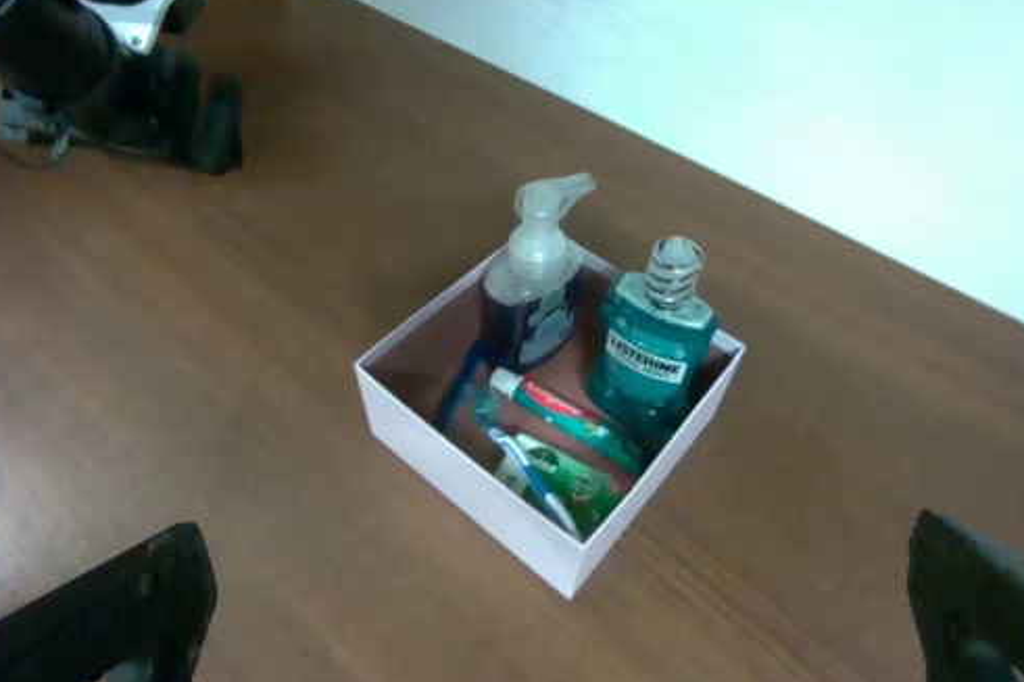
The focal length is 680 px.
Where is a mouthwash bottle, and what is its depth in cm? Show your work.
Position in the image: (660, 322)
Opposite edges: (603, 318), (706, 352)
Span in pixels = √((706 - 603)² + (352 - 318)²) = 108 px
Real span ≈ 7.2 cm
Depth = focal length × real span / span in pixels = 680 × 7.2 / 108 = 45.3 cm
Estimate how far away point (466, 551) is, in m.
0.462
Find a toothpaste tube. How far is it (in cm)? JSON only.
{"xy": [526, 391], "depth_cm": 52.5}
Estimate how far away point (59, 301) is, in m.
0.582
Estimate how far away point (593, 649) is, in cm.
42.5
